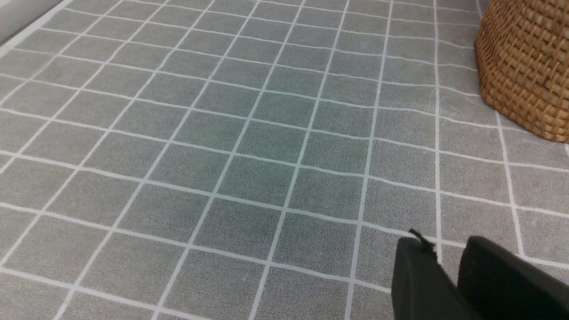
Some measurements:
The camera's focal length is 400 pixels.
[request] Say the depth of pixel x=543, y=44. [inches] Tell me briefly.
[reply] Relative to the camera, pixel x=543, y=44 sits at a depth of 11.2 in.
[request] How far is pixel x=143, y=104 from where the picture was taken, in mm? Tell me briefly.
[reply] The camera is separated from pixel x=143, y=104 by 327 mm.
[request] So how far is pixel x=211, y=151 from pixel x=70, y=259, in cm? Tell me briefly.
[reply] The estimated distance from pixel x=70, y=259 to pixel x=211, y=151 is 11.3 cm.
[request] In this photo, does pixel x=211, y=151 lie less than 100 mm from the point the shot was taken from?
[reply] Nope
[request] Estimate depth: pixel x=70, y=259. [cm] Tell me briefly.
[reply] Looking through the camera, pixel x=70, y=259 is about 23.0 cm away.
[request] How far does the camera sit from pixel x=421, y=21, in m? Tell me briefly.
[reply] Pixel x=421, y=21 appears at a camera distance of 0.434 m.
